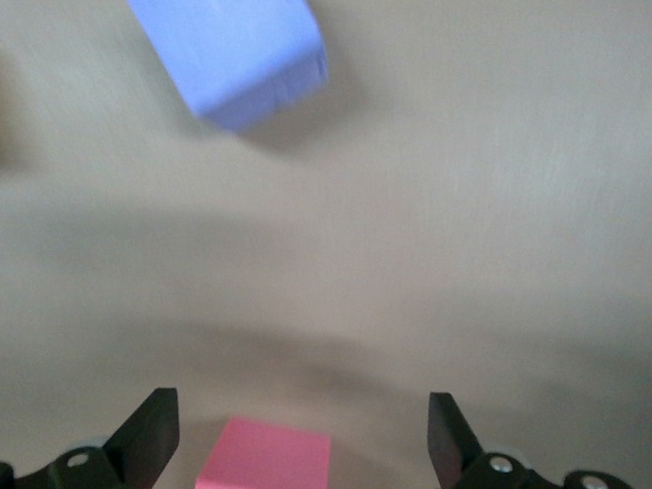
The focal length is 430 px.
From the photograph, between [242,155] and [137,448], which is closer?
[137,448]

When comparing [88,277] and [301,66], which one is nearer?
[301,66]

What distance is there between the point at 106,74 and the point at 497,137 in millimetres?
209

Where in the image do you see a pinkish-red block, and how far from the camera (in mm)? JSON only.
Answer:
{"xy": [264, 468], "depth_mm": 204}

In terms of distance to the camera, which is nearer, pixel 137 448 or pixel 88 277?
pixel 137 448

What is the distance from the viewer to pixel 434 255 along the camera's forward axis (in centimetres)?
22.9

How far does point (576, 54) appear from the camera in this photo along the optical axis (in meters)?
0.215

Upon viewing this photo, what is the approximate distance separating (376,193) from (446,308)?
0.073 metres

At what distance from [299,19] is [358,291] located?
0.442ft

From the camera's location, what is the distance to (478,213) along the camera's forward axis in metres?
0.226

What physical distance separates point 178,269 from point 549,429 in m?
0.227

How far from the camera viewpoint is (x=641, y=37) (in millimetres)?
213

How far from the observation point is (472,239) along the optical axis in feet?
0.746

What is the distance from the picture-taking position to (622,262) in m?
0.225

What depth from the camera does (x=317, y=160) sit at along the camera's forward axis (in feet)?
0.744

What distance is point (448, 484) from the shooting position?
0.385ft

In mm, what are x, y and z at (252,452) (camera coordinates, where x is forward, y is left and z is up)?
(215, 38, -106)

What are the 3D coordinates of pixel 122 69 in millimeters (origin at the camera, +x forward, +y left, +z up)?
(227, 108, 93)
